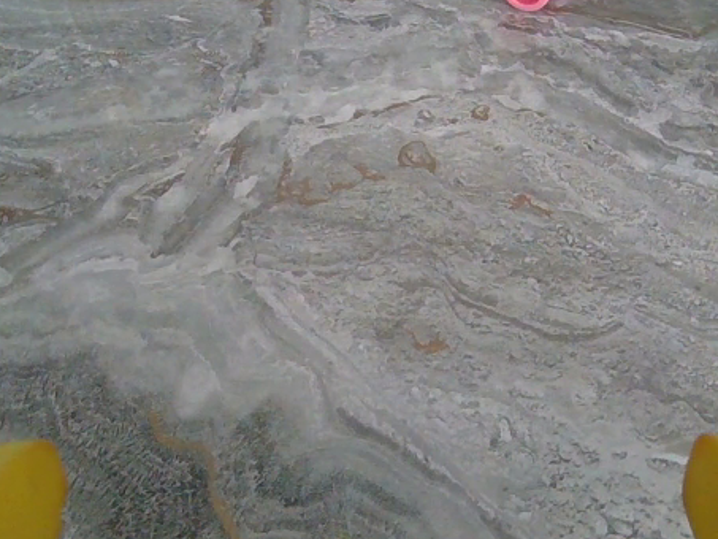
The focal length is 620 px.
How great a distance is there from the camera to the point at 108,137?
23.4 cm

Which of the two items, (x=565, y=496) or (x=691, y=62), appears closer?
(x=565, y=496)

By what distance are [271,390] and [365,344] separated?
0.095 ft

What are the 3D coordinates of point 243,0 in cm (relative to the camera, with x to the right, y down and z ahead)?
(-5.4, -12.6, 28.6)

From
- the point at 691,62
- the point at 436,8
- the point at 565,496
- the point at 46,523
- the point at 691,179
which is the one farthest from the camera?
the point at 436,8

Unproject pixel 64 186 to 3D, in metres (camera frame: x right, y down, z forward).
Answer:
(-0.105, -0.030, 0.220)

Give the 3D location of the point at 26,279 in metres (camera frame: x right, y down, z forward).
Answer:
(-0.106, 0.003, 0.197)

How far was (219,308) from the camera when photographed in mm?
188

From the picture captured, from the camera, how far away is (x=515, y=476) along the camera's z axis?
0.512 ft

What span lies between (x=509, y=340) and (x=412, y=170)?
0.072 m

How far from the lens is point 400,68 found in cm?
25.2

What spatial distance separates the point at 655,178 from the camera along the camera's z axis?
21.2 cm

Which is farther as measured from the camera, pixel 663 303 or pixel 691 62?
pixel 691 62

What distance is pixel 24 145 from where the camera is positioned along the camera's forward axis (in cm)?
23.3

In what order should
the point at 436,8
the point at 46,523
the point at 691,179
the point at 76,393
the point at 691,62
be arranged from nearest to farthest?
the point at 46,523, the point at 76,393, the point at 691,179, the point at 691,62, the point at 436,8

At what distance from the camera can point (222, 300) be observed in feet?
0.622

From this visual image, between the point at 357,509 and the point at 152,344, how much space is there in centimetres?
7.5

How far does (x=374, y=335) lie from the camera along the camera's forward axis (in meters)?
0.181

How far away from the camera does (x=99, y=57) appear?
0.263 m

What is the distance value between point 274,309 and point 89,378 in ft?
0.181

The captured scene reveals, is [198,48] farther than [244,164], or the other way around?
[198,48]

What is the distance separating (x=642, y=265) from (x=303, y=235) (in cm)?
10.7

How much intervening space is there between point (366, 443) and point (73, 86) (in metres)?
0.193
